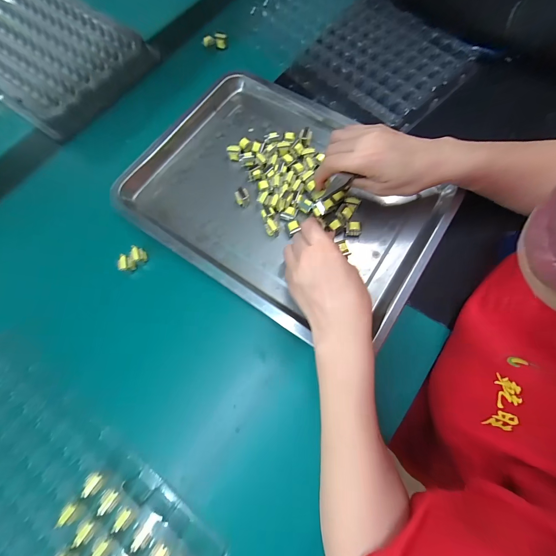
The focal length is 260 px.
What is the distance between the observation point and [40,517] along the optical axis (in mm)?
248

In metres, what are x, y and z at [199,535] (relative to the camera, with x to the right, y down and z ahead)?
(-0.075, 0.246, 0.244)

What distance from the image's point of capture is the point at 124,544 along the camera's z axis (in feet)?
0.774

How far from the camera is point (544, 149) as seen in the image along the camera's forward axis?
284 mm

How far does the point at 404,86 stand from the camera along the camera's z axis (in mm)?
377

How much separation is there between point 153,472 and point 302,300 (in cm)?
24.1

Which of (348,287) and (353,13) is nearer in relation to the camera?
(348,287)

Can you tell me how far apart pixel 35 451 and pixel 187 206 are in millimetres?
323

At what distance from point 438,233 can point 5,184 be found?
1.978 ft

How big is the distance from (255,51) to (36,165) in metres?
0.389

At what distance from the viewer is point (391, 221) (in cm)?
33.9

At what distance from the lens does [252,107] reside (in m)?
0.394

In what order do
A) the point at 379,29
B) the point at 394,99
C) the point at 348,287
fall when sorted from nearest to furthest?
1. the point at 348,287
2. the point at 394,99
3. the point at 379,29

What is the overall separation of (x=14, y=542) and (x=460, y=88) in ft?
2.574

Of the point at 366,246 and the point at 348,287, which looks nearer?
the point at 348,287

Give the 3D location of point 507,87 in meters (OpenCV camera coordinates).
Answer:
(0.347, -0.288, 0.387)

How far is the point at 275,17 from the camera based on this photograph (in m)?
0.432

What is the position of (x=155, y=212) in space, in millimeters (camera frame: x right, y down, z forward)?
(-166, -89, 346)

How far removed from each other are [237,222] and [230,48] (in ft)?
1.042

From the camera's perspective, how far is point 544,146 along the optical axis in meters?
0.289

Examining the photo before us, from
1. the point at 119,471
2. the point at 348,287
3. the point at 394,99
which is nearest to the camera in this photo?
the point at 348,287

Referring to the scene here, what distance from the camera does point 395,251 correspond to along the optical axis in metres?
0.322

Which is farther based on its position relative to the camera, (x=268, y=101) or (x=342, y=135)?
(x=268, y=101)
